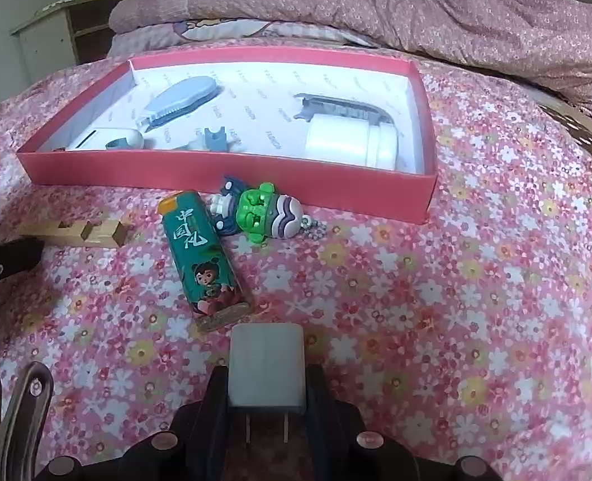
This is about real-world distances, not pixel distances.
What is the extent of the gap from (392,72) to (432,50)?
1.527 feet

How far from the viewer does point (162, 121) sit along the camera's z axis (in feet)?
0.795

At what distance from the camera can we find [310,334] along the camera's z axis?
0.133 metres

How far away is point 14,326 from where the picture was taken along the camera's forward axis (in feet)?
0.429

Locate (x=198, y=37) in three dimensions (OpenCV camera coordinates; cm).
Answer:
(-23.0, -52.3, 74.1)

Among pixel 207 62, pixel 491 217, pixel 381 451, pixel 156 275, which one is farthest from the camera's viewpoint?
pixel 207 62

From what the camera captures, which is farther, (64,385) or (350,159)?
(350,159)

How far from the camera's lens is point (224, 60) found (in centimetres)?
29.2

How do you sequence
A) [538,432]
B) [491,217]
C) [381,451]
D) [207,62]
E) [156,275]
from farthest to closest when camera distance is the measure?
[207,62], [491,217], [156,275], [538,432], [381,451]

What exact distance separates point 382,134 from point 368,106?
0.243 feet

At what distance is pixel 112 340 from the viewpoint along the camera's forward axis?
13.0 cm

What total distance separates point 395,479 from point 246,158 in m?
0.144

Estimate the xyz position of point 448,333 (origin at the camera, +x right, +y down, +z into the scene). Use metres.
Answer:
(0.065, 0.037, 0.132)

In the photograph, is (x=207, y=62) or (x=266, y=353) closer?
(x=266, y=353)

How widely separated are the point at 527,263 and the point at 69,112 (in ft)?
1.154

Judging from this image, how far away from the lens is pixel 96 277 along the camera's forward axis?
15.2 cm

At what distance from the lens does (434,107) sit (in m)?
0.267

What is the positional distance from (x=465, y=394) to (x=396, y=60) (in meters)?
0.259

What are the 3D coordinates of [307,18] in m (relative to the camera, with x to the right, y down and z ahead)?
(0.035, -0.511, 0.669)

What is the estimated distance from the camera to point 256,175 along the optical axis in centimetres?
16.9

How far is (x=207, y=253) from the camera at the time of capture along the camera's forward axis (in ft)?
0.488

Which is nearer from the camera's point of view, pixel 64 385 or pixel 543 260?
pixel 64 385

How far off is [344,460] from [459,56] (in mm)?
740
